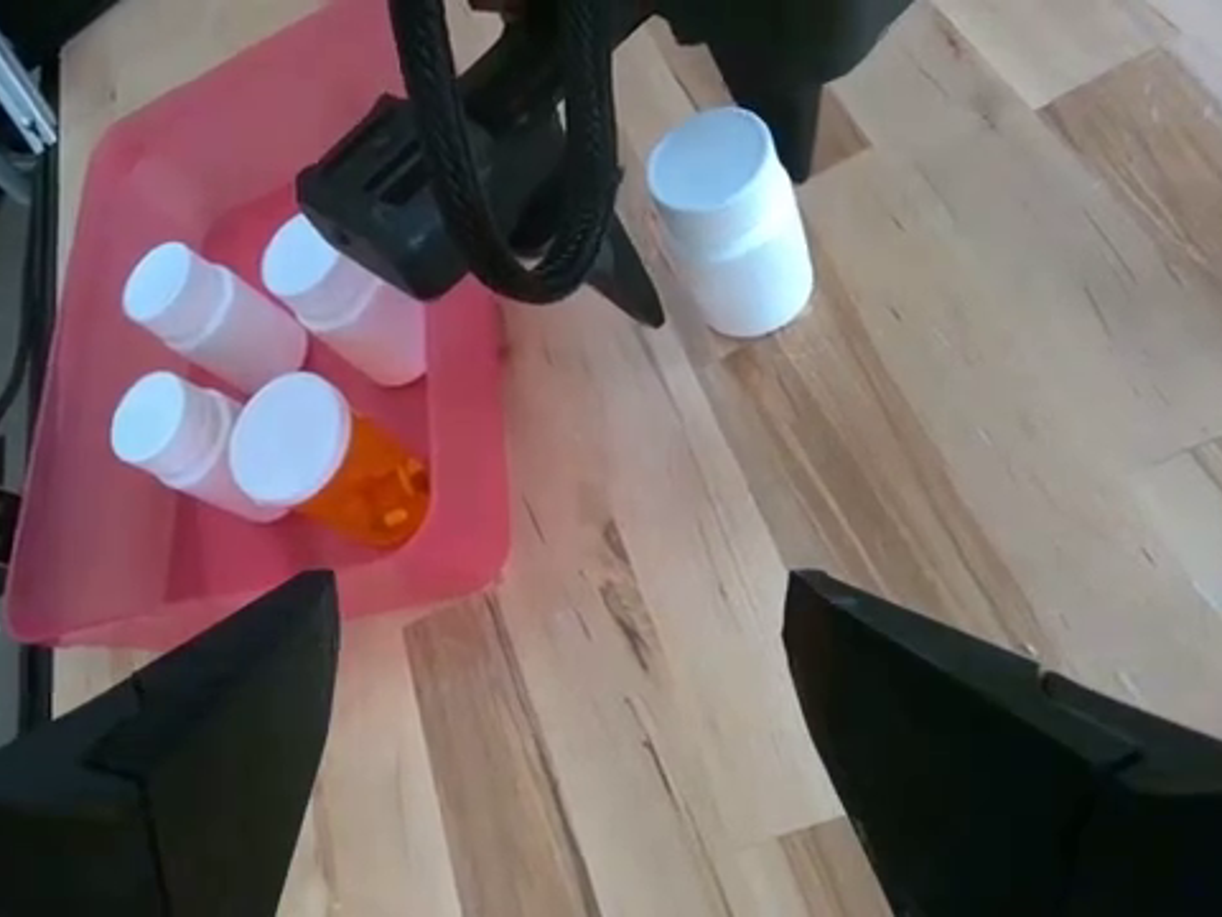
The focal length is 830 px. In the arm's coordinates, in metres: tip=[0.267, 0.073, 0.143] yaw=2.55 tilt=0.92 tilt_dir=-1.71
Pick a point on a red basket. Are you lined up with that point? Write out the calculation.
Red basket: at (138, 564)
Going straight down, the gripper lands at: (806, 730)
Gap right in the image ~ -0.258 m
Gap up in the image ~ 0.080 m
Image right, in the arm's axes = (cos(yaw), sin(yaw)) = (cos(2.55), sin(2.55)) = (-0.830, 0.558)
Image up, in the arm's axes = (-sin(yaw), cos(yaw)) = (-0.558, -0.830)
Move = gap right * image right + gap up * image up = -0.258 * (-0.830, 0.558) + 0.080 * (-0.558, -0.830) = (0.169, -0.210) m
Target = tip + move = (0.267, 0.073) + (0.169, -0.210) = (0.436, -0.137) m
Distance to move = sqrt(0.169**2 + (-0.210)**2) = 0.270 m
Lined up (within 0.02 m)? 0.270 >= 0.02, so no
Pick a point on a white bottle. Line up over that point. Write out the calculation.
White bottle: at (716, 174)
Going straight down, the gripper lands at: (806, 730)
Gap right in the image ~ 0.010 m (measured parallel to the ground, though from here the point appears left of the landing spot)
Gap up in the image ~ 0.137 m
Image right, in the arm's axes = (cos(yaw), sin(yaw)) = (cos(2.55), sin(2.55)) = (-0.830, 0.558)
Image up, in the arm's axes = (-sin(yaw), cos(yaw)) = (-0.558, -0.830)
Move = gap right * image right + gap up * image up = 0.010 * (-0.830, 0.558) + 0.137 * (-0.558, -0.830) = (-0.085, -0.108) m
Target = tip + move = (0.267, 0.073) + (-0.085, -0.108) = (0.182, -0.035) m
Distance to move = sqrt((-0.085)**2 + (-0.108)**2) = 0.137 m
Lined up already (within 0.02 m)? 0.137 >= 0.02, so no
